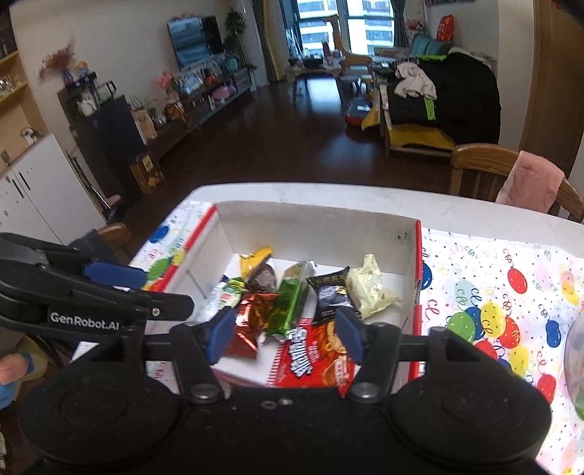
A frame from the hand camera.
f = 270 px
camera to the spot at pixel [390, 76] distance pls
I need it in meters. 1.57 metres
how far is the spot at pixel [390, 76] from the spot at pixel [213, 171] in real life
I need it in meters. 1.60 metres
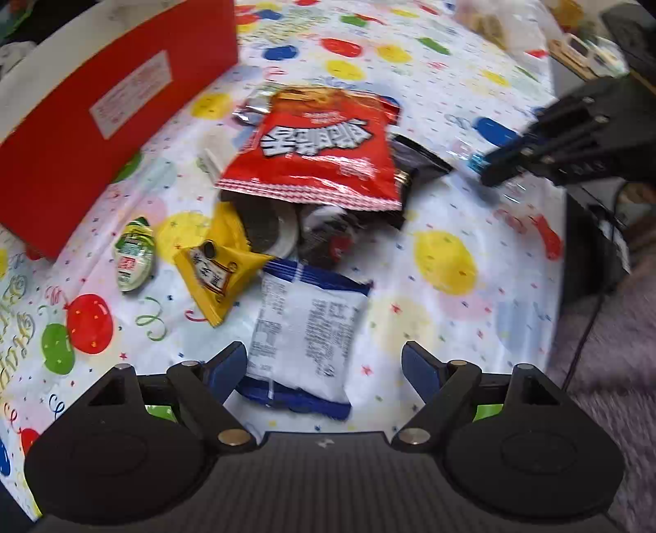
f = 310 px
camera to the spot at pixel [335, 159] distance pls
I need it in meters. 0.16 metres
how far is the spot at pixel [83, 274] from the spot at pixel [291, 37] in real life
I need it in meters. 0.35 metres
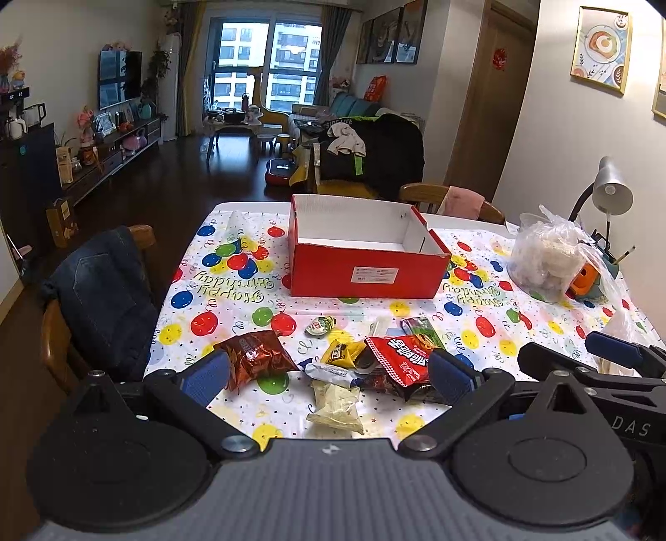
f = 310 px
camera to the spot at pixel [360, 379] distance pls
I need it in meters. 0.42 metres
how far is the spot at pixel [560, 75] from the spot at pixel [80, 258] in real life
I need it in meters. 1.81 metres
